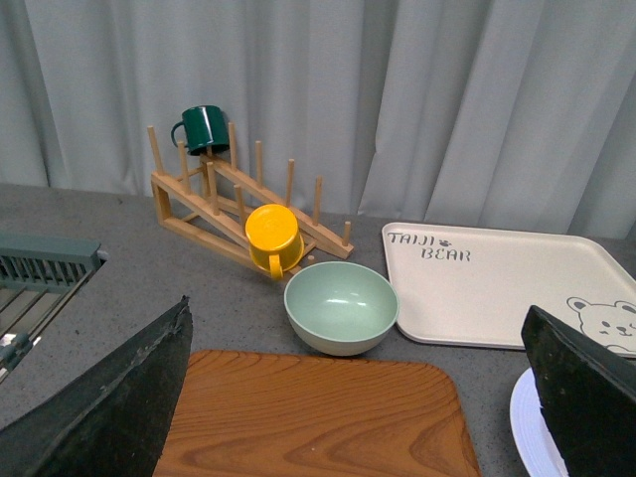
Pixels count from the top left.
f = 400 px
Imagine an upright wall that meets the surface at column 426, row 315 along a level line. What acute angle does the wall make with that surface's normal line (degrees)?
2
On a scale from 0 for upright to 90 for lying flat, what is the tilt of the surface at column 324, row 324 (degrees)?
81
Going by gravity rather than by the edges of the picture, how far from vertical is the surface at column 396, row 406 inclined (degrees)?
89
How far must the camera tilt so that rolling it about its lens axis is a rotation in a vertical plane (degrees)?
32
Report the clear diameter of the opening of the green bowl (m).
0.131
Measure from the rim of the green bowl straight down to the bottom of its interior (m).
0.051
